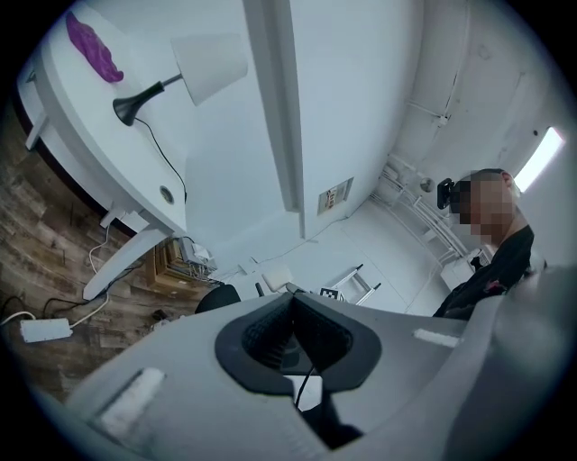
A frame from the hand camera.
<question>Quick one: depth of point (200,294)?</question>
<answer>113.6 centimetres</answer>
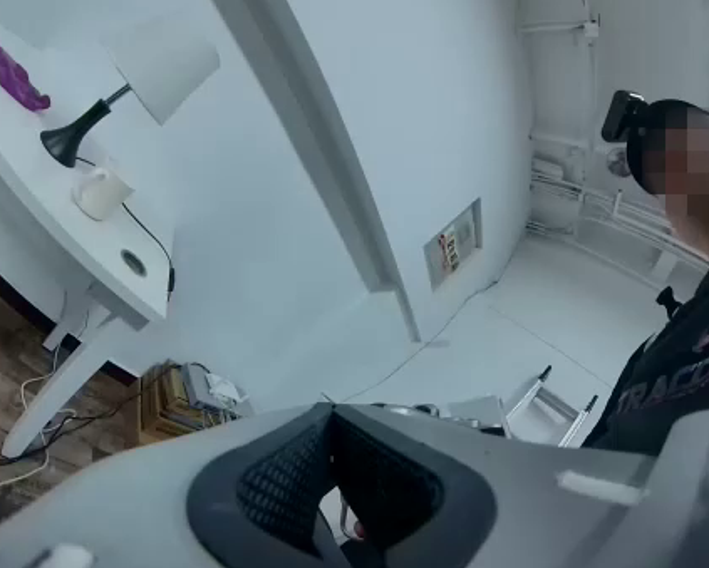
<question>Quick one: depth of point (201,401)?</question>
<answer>85.0 centimetres</answer>
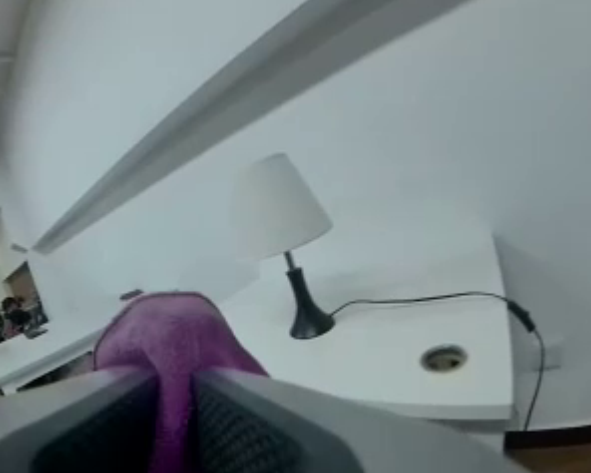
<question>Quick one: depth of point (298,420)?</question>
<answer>7.8 centimetres</answer>
